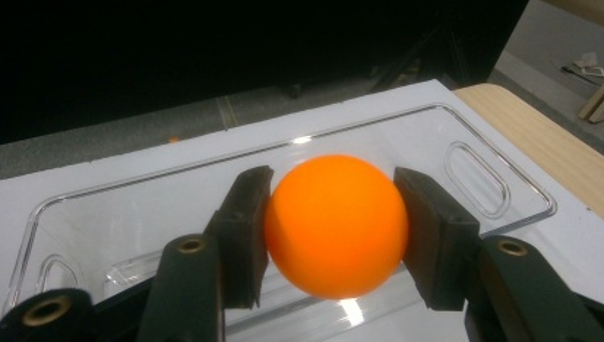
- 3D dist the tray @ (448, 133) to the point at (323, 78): 1.157 m
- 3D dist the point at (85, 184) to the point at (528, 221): 0.315 m
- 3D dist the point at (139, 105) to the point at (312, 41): 0.675 m
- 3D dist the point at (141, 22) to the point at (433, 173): 1.013 m
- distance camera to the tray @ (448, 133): 0.224 m
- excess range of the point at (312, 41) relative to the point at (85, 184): 0.890 m
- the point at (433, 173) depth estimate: 0.251 m
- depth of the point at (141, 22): 0.945 m
